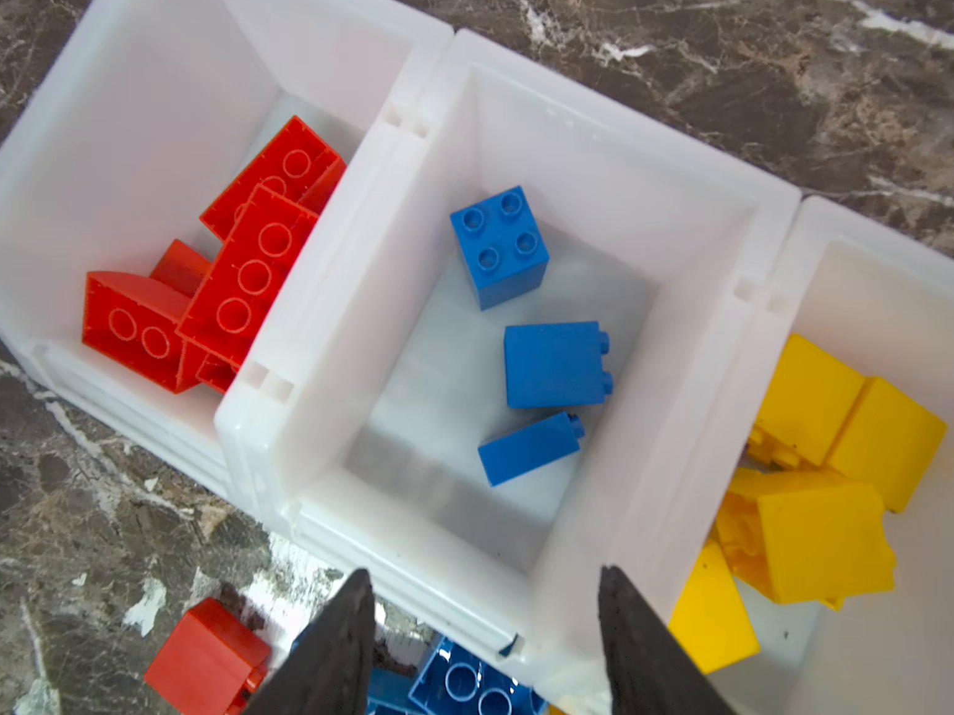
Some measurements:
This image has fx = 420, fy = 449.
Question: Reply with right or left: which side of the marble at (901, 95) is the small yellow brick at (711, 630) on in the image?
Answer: left

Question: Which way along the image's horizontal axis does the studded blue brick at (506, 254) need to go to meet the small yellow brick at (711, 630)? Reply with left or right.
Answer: right

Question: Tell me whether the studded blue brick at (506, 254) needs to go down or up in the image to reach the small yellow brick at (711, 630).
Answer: down

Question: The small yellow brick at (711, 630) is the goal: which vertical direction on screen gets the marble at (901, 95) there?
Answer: down

